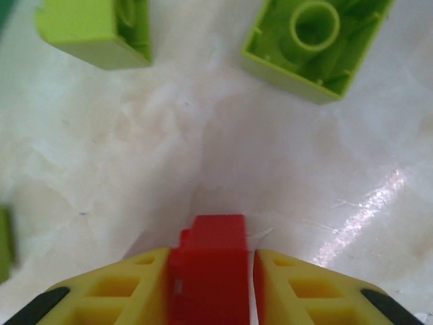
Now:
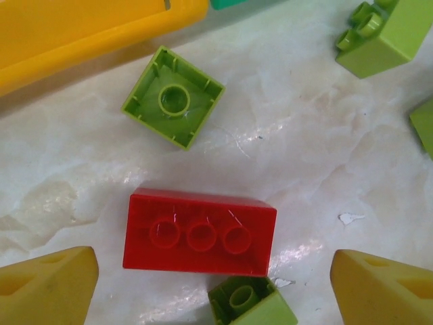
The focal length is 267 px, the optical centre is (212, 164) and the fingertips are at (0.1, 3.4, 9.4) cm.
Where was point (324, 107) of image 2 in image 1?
[129, 133]
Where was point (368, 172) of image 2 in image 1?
[240, 174]
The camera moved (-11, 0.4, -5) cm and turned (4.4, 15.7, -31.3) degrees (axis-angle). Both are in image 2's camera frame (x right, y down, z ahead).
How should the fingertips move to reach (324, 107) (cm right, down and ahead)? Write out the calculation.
Match in image 1: (129, 133)
Lens distortion: small
Without the rotation = (129, 133) rotated by (-4.4, -15.7, 31.3) degrees = (72, 87)
Parallax in x = 72 - 324 = -252 px
Pixels from centre = 72 - 212 = -140 px
Depth = (focal length * move right - pixels from centre * move ahead) / parallax = (267 * (-11) - (-140) * (-5)) / (-252) = (-2937 - 700) / (-252) = -3637 / (-252) = 14.4 cm
Right of the camera = (x - centre x) * depth / focal length = (324 - 212) * 14.4 / 267 = 6.0 cm
Down from the camera = (y - centre y) * depth / focal length = (107 - 164) * 14.4 / 267 = -3.1 cm
Offset = (right, down, depth) - fingertips = (6.0, -3.1, 14.4) - (0.1, 3.4, 9.4) = (5.9, -6.5, 5.0) cm
Between the fingers? no
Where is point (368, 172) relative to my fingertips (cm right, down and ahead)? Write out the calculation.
Match in image 1: (240, 174)
Lens distortion: small
Without the rotation = (240, 174) rotated by (-4.4, -15.7, 31.3) degrees = (155, 187)
Parallax in x = 155 - 368 = -213 px
Pixels from centre = 155 - 212 = -57 px
Depth = (focal length * move right - pixels from centre * move ahead) / parallax = (267 * (-11) - (-57) * (-5)) / (-213) = (-2937 - 285) / (-213) = -3222 / (-213) = 15.1 cm
Right of the camera = (x - centre x) * depth / focal length = (368 - 212) * 15.1 / 267 = 8.8 cm
Down from the camera = (y - centre y) * depth / focal length = (172 - 164) * 15.1 / 267 = 0.5 cm
Offset = (right, down, depth) - fingertips = (8.8, 0.5, 15.1) - (0.1, 3.4, 9.4) = (8.7, -2.9, 5.7) cm
Between the fingers? no
